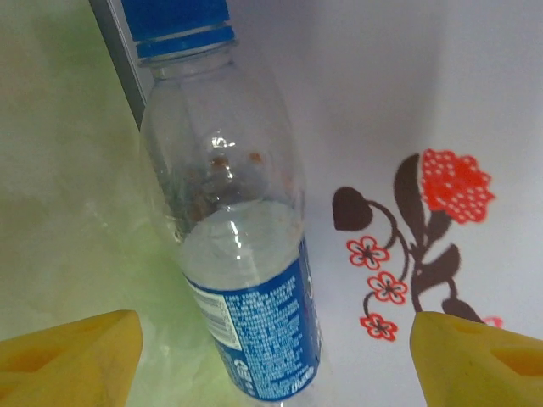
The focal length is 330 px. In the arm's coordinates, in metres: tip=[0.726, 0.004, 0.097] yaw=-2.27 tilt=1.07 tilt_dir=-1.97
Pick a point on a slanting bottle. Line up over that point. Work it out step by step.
Slanting bottle: pixel (217, 139)
Where the gripper would land: (122, 256)
Error right in the picture ≈ 0.016 m
Error up in the picture ≈ 0.045 m
Picture right, in the arm's axes = (cos(yaw), sin(yaw)) = (cos(-2.27), sin(-2.27)) = (-0.644, -0.765)
Picture up, in the arm's axes = (-sin(yaw), cos(yaw)) = (0.765, -0.644)
Move = error right · picture right + error up · picture up = 0.016 · (-0.644, -0.765) + 0.045 · (0.765, -0.644) = (0.024, -0.041) m
Goal = tip + move = (0.726, 0.004) + (0.024, -0.041) = (0.750, -0.037) m
Distance to move = √(0.024² + (-0.041)²) = 0.048 m
Lined up already (within 0.02 m)? 0.048 ≥ 0.02, so no
